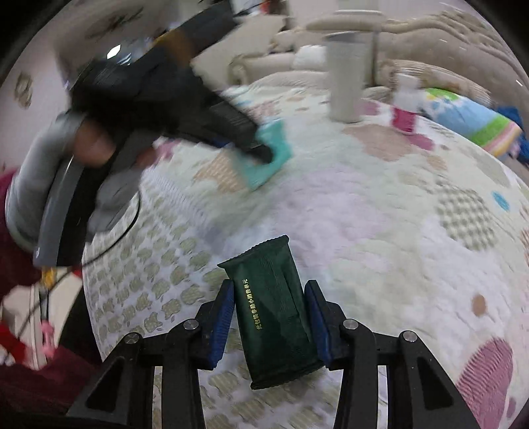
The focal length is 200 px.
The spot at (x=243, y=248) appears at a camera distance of 17.1 cm.
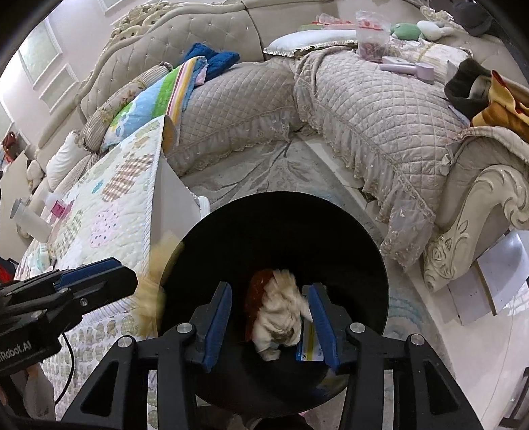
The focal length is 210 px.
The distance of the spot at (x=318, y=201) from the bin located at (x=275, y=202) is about 4.4 cm.
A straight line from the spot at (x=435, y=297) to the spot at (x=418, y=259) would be 14.1 cm long.
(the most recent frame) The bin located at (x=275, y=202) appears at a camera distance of 21.0 cm.
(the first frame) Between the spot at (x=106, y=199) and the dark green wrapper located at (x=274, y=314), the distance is 11.9 cm.
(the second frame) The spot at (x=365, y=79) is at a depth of 51.1 cm.
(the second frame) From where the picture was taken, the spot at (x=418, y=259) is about 53.1 cm away.
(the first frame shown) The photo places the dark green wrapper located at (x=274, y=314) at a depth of 10.2 cm.
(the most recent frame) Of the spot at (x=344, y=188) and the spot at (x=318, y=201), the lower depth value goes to the spot at (x=318, y=201).
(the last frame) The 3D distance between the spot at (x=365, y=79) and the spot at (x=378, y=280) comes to 65.9 cm.
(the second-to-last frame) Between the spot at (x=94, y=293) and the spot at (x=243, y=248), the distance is 18.7 cm.
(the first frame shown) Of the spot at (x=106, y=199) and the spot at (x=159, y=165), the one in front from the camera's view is the spot at (x=106, y=199).
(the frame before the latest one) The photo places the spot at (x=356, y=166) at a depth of 21.4 cm.
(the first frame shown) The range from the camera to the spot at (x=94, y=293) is 16.6 cm.
